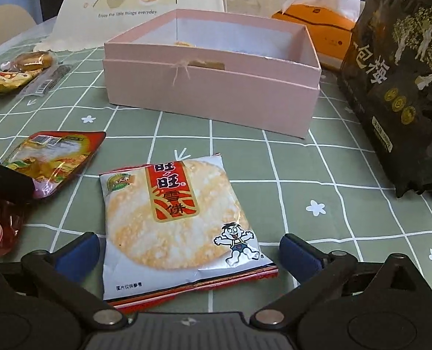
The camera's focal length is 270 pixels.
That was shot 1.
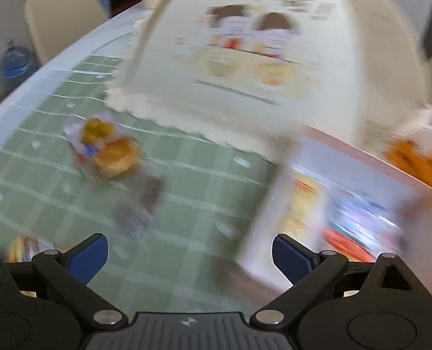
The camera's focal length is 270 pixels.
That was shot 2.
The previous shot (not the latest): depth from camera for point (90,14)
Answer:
Roughly 40.4 centimetres.
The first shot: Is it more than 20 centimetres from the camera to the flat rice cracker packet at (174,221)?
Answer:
No.
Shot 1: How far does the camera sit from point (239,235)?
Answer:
Roughly 13.8 centimetres.
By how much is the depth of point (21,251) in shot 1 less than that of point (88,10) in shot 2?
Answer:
77.0 centimetres.
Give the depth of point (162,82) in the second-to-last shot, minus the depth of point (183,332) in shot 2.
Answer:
18.2 centimetres.
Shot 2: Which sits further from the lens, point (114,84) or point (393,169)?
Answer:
Point (114,84).
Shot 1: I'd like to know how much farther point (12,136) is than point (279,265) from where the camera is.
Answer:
Roughly 6.7 centimetres.
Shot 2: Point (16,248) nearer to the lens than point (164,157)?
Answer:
Yes.
